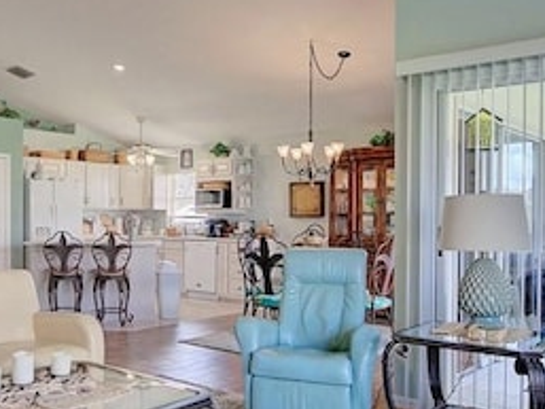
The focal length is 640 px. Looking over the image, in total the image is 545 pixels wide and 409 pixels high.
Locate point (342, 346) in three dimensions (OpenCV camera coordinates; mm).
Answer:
(392, 851, 3948)

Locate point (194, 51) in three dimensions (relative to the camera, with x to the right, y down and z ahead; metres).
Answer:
(-0.85, -1.61, 6.75)

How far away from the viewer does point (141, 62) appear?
7193 millimetres

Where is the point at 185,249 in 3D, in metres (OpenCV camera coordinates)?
(-1.37, 0.69, 9.77)

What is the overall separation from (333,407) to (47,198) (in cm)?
642

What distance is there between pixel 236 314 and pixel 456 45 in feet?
15.7

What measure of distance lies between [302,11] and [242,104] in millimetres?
2699

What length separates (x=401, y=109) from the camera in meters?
4.39

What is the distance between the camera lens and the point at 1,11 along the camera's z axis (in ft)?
21.0

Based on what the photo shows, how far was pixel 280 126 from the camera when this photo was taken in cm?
898

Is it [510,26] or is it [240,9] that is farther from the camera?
[240,9]

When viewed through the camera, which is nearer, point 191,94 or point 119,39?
point 119,39

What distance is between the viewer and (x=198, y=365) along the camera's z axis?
5.18 m

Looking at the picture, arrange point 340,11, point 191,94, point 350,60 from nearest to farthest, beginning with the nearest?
point 340,11
point 350,60
point 191,94

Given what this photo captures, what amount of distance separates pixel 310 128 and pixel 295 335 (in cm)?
475

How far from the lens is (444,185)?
424 cm

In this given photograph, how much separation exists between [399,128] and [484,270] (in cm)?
120

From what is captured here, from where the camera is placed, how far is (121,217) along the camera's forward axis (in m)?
10.3

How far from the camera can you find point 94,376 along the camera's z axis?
272cm

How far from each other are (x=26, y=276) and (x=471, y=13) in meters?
3.13

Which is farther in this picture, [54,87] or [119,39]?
[54,87]

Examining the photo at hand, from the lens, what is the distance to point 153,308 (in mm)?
7314

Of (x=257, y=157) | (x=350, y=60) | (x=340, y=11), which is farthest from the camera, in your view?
(x=257, y=157)
